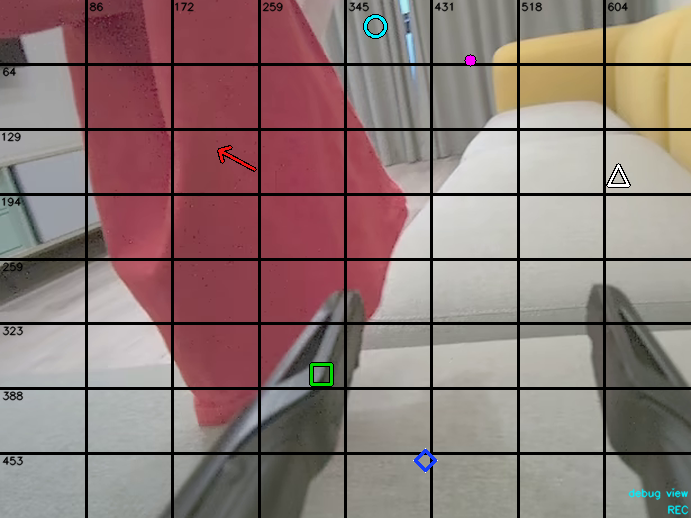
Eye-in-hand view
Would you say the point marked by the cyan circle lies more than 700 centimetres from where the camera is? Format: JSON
{"estimate": false}
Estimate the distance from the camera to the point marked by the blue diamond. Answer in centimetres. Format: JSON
{"estimate_cm": 32.0}
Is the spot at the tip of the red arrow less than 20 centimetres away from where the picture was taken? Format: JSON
{"estimate": false}
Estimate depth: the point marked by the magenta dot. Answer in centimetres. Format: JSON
{"estimate_cm": 348.0}
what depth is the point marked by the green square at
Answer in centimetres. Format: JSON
{"estimate_cm": 9.0}
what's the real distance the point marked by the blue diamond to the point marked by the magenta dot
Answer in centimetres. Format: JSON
{"estimate_cm": 353.5}
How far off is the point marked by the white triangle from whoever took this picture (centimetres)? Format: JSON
{"estimate_cm": 94.6}
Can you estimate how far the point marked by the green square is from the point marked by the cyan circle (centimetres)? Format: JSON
{"estimate_cm": 384.8}
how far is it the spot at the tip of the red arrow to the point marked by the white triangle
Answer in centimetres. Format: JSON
{"estimate_cm": 85.9}
